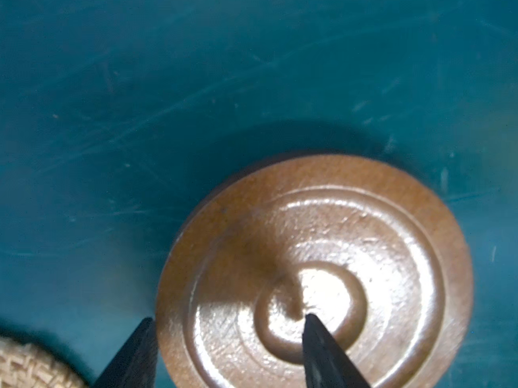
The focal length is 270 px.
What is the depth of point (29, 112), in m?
0.084
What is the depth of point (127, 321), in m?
0.103
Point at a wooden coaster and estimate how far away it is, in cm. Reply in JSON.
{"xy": [328, 236], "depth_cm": 8.2}
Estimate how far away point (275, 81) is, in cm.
8.3
